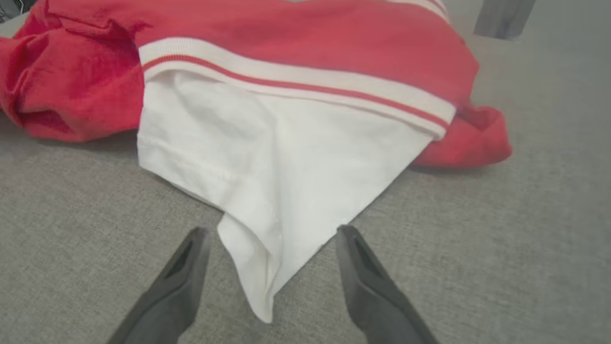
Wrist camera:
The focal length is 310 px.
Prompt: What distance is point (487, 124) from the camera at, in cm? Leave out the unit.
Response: 14.7

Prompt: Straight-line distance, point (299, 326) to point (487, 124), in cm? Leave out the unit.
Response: 11.7

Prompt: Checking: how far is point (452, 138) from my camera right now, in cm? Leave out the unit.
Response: 14.8

